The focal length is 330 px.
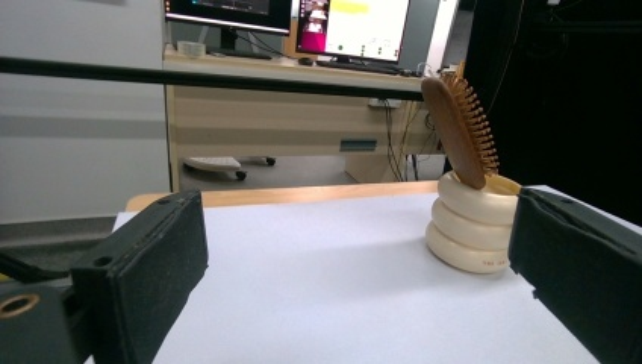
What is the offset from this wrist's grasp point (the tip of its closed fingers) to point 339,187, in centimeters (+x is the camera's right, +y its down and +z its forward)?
(2.4, 0.3, 50.6)

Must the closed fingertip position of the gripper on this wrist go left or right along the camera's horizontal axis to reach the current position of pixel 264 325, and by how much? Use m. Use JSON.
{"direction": "left", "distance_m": 0.058}

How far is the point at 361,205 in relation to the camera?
1.706ft

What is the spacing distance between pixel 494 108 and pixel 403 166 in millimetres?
560

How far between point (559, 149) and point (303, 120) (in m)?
1.135

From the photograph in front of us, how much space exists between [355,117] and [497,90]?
0.646 meters

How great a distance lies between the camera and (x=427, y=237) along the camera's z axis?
41.3 cm

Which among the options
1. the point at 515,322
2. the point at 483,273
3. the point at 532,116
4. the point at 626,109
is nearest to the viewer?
the point at 515,322

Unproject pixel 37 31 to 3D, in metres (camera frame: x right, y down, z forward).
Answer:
(-0.946, -0.499, 1.085)

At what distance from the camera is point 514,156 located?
1.599 meters

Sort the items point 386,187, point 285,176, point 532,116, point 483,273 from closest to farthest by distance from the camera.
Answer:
1. point 483,273
2. point 386,187
3. point 532,116
4. point 285,176

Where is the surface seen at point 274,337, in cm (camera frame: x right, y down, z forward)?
(-3.8, 12.6, 26.6)

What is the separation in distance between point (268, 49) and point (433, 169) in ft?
4.191

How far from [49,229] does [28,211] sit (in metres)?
0.100

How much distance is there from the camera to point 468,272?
386mm

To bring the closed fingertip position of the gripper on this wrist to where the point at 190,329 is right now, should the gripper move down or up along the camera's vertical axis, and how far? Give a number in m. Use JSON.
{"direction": "down", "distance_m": 0.111}

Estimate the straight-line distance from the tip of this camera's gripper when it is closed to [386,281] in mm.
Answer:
265

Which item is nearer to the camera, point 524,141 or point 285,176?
point 524,141

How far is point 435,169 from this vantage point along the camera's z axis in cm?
218.6

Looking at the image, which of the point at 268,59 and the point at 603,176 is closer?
the point at 603,176

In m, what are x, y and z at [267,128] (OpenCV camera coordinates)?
(-0.254, -0.249, 1.527)

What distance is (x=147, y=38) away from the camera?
3.934 ft

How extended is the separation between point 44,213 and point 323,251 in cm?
142.1

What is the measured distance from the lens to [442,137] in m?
0.347

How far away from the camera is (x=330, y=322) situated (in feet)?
0.947

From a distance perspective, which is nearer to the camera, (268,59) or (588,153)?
(588,153)

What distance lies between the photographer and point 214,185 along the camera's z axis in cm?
192.8
